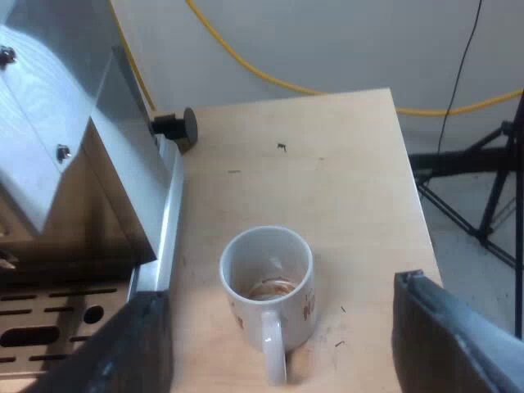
### If the photo were mistakenly rotated 180 degrees and then flipped left-to-right, which side of centre would the espresso machine seen at (92, 171) be on, right or left?
Left.

### Would the espresso machine seen at (92, 171) be left of centre in a horizontally flipped copy of this image?
No.

